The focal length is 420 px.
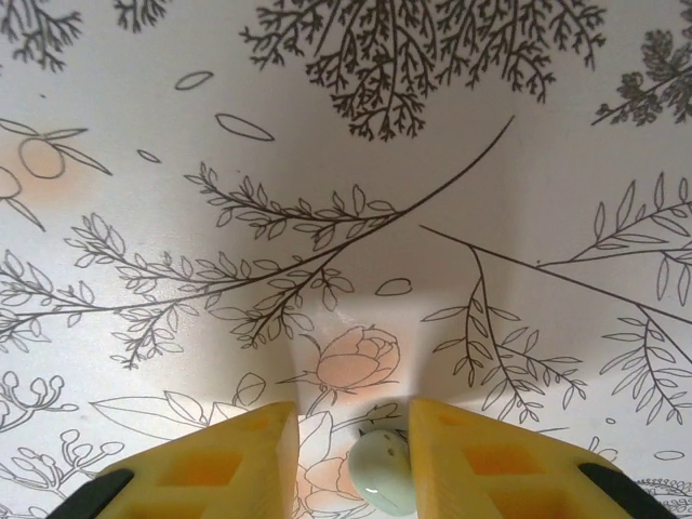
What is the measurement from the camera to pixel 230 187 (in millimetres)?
70

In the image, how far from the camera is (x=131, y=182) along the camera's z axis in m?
0.07

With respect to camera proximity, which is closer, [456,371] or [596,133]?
[596,133]

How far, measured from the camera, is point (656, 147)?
69mm

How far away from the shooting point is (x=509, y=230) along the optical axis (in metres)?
0.07

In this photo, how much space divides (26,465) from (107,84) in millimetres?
98

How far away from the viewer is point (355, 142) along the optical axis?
6.7cm

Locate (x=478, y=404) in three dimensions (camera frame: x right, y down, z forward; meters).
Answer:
(0.030, 0.034, 0.097)

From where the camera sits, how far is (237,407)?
0.314 feet

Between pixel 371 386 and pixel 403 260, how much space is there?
3.3cm

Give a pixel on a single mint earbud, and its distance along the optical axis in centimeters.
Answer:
(381, 473), 9.5 centimeters

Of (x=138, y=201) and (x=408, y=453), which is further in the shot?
(x=408, y=453)

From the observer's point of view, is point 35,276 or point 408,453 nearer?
point 35,276

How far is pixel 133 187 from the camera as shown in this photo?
0.07 metres

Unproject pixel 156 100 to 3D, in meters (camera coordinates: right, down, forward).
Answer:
(-0.029, -0.024, 0.063)

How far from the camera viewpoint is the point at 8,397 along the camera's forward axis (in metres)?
0.09
